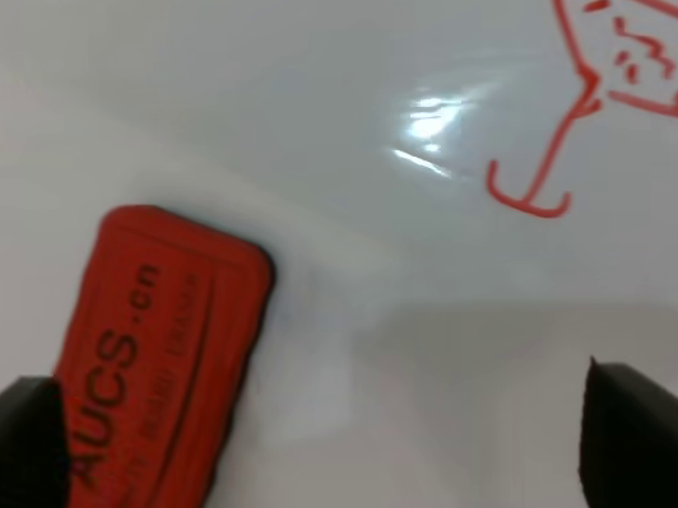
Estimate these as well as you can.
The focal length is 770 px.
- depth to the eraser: 25.4 cm
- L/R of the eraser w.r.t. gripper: Left
